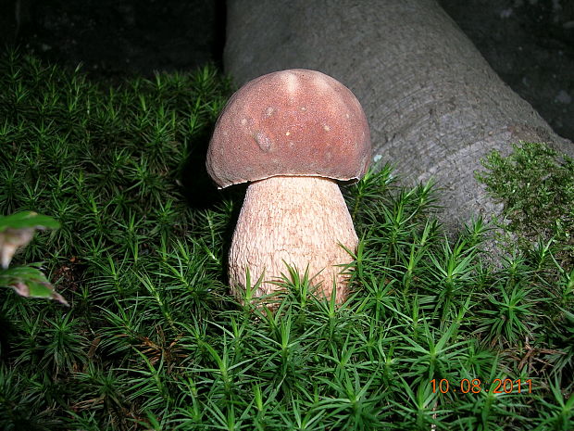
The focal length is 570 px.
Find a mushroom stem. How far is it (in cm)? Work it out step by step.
Position in the image: (293, 234)
Opposite edges: (230, 251), (352, 221)
Span in pixels = √((352 - 230)² + (251 - 221)²) = 126 px
True span ≈ 6.4 cm
Depth = focal length × true span / span in pixels = 570 × 6.4 / 126 = 29.0 cm
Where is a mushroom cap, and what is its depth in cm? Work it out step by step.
Position in the image: (290, 130)
Opposite edges: (210, 141), (366, 120)
Span in pixels = √((366 - 210)² + (141 - 120)²) = 157 px
True span ≈ 7.5 cm
Depth = focal length × true span / span in pixels = 570 × 7.5 / 157 = 27.2 cm
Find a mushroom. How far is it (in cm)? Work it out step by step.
Position in the image: (292, 178)
Opposite edges: (277, 289), (292, 70)
Span in pixels = √((292 - 277)² + (289 - 70)²) = 220 px
True span ≈ 10.8 cm
Depth = focal length × true span / span in pixels = 570 × 10.8 / 220 = 28.0 cm
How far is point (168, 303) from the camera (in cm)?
29.5
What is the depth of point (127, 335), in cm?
28.8
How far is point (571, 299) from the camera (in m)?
0.262
